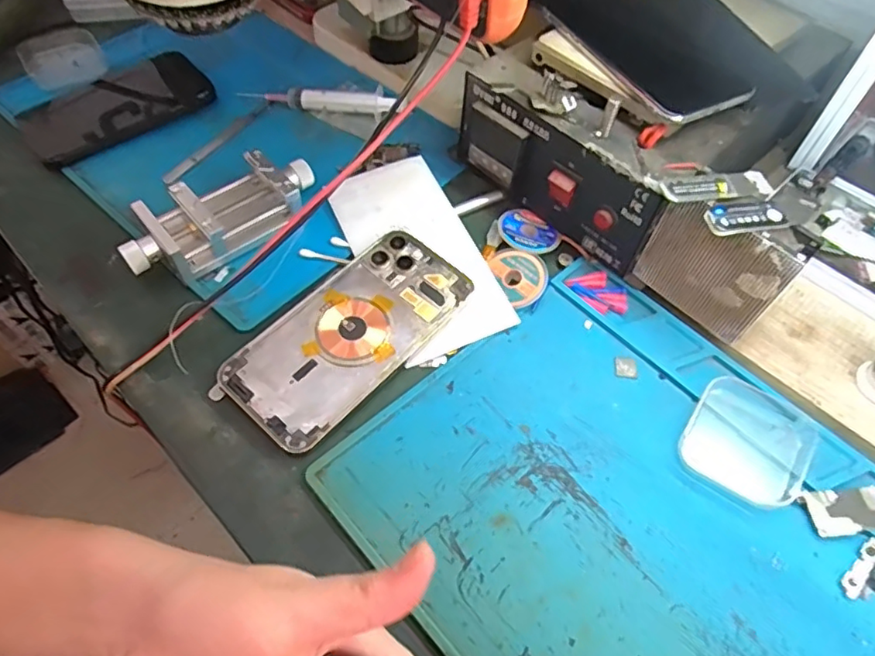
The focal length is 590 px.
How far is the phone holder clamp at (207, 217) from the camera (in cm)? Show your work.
Edges: (124, 261), (313, 173)
Physical size ≈ 14.5 cm
Size in the image = √((313 − 124)² + (261 − 173)²) = 208 px
Depth = focal length × physical size ÷ size in the image = 590 × 14.5 ÷ 208 = 41.1 cm
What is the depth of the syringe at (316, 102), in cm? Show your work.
Edges: (238, 93), (387, 111)
Physical size ≈ 12.8 cm
Size in the image = √((387 − 238)² + (111 − 93)²) = 150 px
Depth = focal length × physical size ÷ size in the image = 590 × 12.8 ÷ 150 = 50.3 cm
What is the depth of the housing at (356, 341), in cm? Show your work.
Edges: (251, 418), (433, 252)
Physical size ≈ 15.6 cm
Size in the image = √((433 − 251)² + (418 − 252)²) = 246 px
Depth = focal length × physical size ÷ size in the image = 590 × 15.6 ÷ 246 = 37.4 cm
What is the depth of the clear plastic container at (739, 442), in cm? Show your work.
Edges: (692, 411), (806, 474)
Physical size ≈ 7.5 cm
Size in the image = √((806 − 692)² + (474 − 411)²) = 130 px
Depth = focal length × physical size ÷ size in the image = 590 × 7.5 ÷ 130 = 34.0 cm
